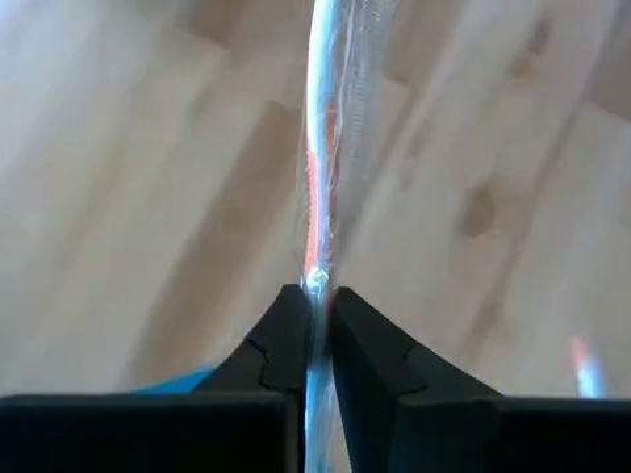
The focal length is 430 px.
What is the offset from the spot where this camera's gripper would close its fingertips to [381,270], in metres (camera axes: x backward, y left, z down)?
(-0.162, -0.041, 0.001)

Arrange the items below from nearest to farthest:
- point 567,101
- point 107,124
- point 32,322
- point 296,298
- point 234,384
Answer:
point 234,384 → point 296,298 → point 32,322 → point 107,124 → point 567,101

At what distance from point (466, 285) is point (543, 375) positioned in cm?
7.0

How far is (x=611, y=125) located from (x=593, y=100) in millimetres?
20

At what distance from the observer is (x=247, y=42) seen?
28.9 centimetres

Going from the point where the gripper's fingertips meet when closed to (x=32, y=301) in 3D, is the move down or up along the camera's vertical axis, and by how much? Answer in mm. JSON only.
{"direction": "down", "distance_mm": 21}

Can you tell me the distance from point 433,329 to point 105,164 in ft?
0.770

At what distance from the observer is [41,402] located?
0.033 m

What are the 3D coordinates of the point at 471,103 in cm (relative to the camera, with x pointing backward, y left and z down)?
(-29.3, -10.3, -8.9)

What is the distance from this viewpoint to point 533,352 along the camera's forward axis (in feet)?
0.886

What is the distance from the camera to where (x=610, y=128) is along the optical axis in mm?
297

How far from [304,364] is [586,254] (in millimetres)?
275

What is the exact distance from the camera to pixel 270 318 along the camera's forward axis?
8.4cm

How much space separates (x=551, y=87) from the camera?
11.75 inches

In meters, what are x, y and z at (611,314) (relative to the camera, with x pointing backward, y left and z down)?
(-0.277, -0.182, 0.048)

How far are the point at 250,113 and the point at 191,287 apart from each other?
0.395 ft

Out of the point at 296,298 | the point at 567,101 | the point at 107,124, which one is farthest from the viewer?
the point at 567,101

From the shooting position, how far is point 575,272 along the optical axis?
0.918 ft

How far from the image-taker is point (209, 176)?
0.896ft

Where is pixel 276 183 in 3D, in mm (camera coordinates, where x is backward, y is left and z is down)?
(-275, 26, -34)

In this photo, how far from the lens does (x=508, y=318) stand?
272 millimetres

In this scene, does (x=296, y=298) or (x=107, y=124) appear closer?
(x=296, y=298)

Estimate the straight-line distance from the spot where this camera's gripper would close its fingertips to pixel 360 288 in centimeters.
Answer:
16.2

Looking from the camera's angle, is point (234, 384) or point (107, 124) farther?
point (107, 124)

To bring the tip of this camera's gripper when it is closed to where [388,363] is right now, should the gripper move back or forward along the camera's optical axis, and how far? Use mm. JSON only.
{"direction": "back", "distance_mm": 42}

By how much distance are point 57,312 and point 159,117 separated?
14.2 cm

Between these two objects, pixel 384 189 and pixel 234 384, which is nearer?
pixel 234 384
